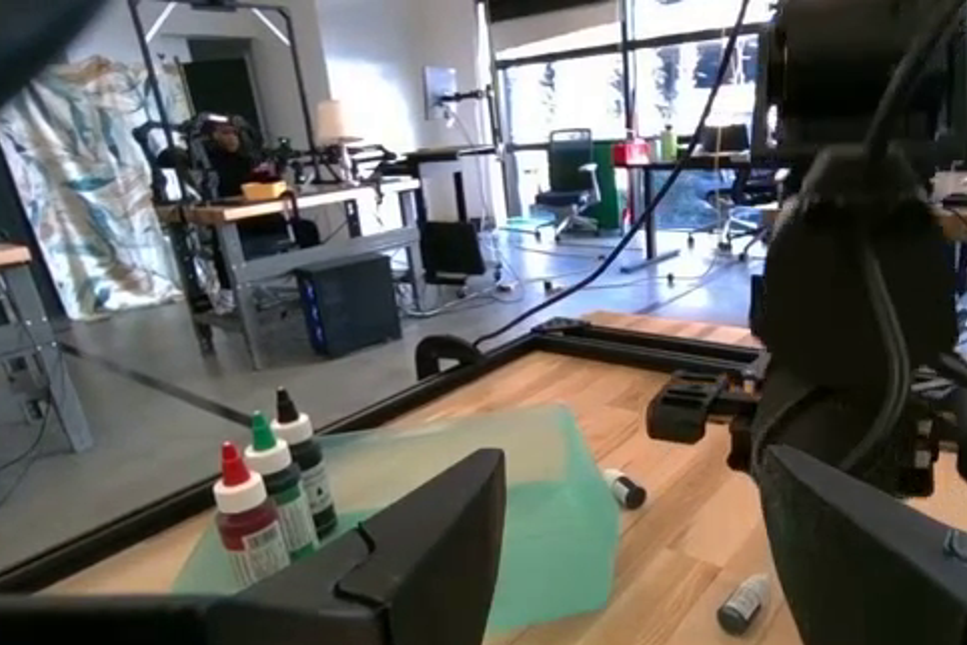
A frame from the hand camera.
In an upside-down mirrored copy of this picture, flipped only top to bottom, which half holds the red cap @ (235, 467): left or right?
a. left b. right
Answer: a
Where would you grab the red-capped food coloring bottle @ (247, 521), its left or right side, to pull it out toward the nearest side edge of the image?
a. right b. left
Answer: b
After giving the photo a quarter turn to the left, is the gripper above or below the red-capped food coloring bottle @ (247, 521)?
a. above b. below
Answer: a
